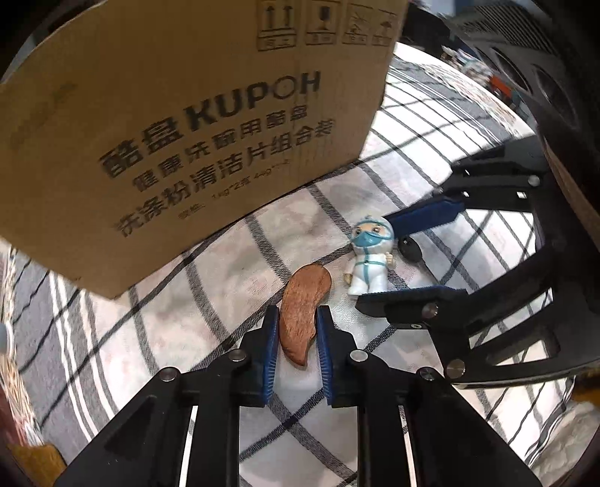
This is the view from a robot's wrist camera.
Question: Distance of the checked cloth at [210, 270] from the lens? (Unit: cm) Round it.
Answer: About 14 cm from the camera.

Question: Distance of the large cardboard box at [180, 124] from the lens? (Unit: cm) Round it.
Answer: Estimated at 7 cm.

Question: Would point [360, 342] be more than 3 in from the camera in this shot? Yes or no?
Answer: Yes

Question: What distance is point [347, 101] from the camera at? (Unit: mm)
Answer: It's about 109 mm away.

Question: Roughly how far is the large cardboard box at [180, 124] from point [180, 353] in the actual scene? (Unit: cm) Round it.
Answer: 12 cm

